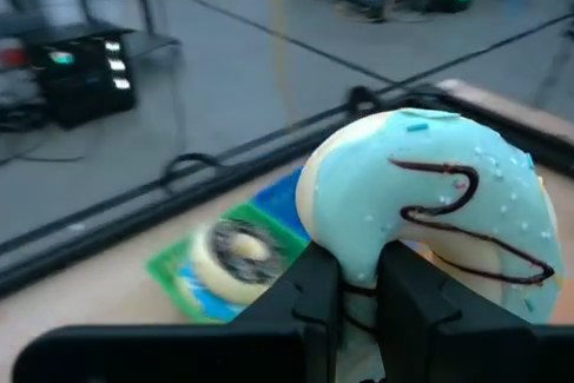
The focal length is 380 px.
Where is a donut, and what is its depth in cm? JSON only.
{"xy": [417, 176], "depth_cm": 8.9}
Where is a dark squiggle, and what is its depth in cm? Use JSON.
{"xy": [443, 169], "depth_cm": 8.9}
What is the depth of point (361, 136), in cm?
9.1
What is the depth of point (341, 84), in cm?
275.8
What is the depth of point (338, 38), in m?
3.585
